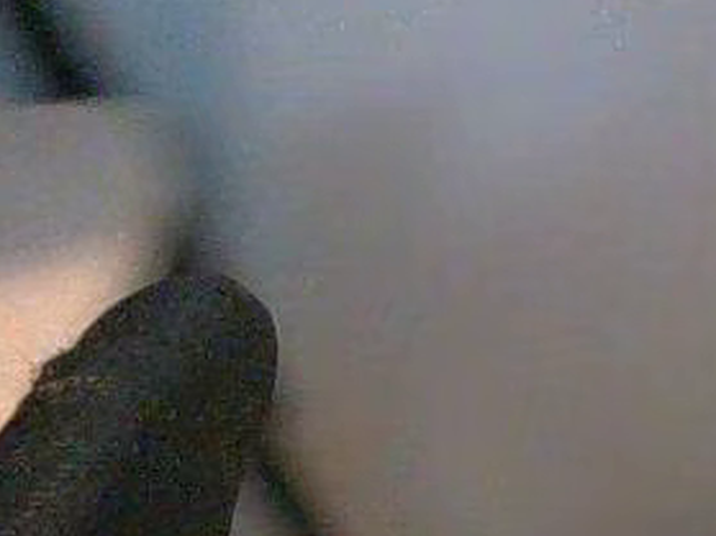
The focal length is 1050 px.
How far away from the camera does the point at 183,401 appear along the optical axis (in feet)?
0.265

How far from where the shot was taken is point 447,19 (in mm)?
395

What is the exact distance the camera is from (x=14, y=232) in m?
0.301

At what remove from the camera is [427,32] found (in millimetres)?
401

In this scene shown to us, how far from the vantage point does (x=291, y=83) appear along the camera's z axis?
422 millimetres

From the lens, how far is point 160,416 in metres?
0.077
